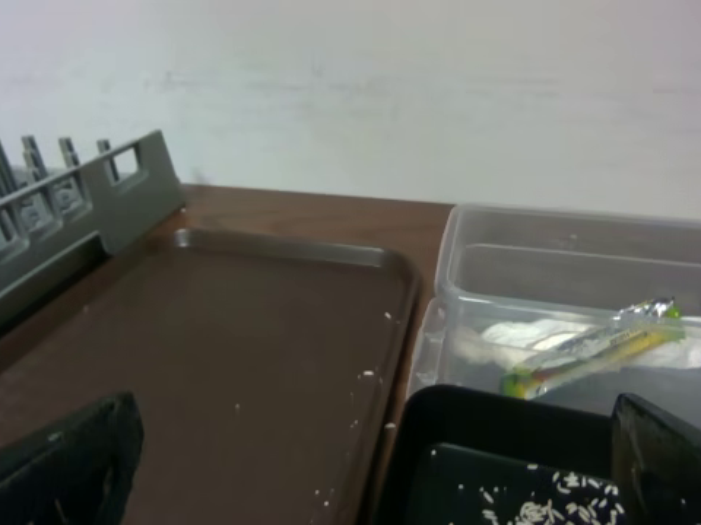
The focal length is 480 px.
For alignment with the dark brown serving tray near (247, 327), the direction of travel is left.
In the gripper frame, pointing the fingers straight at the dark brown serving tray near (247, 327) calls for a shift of 10.1 cm left and 14.2 cm down.
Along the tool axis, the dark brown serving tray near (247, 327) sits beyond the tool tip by 26.1 cm.
